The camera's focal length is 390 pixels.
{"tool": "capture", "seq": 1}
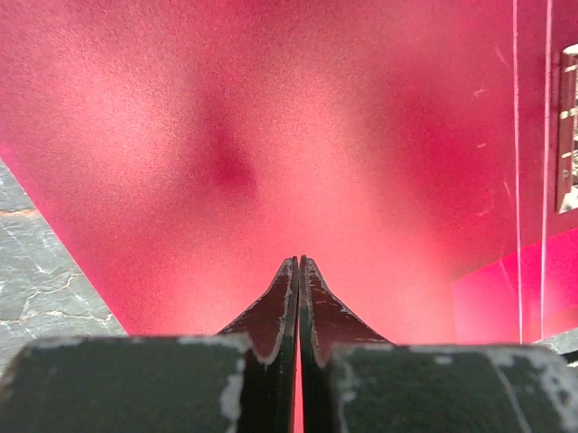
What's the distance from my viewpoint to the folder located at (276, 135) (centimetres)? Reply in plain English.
It's about 18 centimeters away.

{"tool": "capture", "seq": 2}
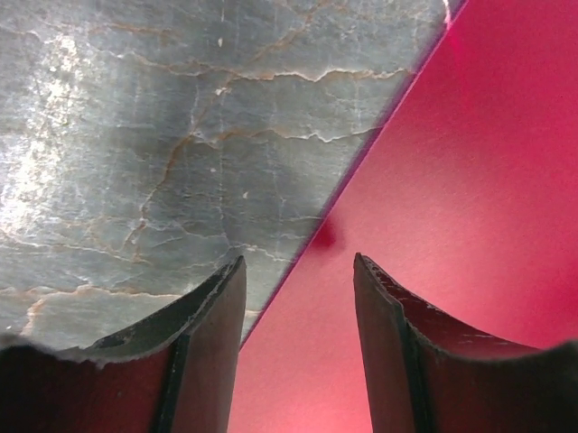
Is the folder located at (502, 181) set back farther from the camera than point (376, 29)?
Yes

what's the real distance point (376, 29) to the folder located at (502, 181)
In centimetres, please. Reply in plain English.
The distance is about 9 centimeters.

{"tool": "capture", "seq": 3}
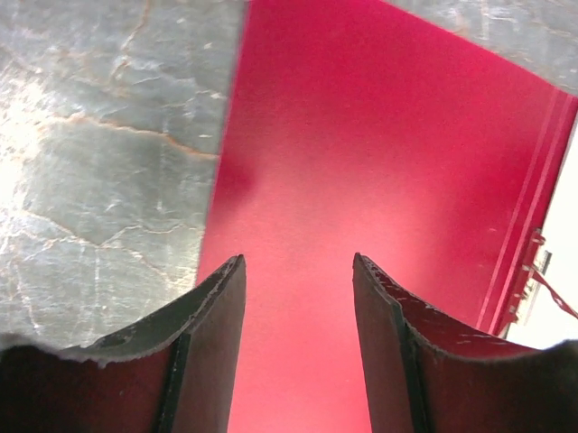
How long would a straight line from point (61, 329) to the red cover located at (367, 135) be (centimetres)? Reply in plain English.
Roughly 19 centimeters in a straight line.

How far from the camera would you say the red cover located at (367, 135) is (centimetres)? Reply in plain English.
23 centimeters from the camera.

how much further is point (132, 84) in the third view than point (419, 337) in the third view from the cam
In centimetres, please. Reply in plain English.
Estimated 10 centimeters.

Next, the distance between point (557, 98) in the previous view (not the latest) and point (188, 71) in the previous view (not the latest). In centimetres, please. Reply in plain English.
Best guess: 16 centimeters.

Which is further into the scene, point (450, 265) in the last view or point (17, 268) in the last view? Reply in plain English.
That would be point (450, 265) in the last view.

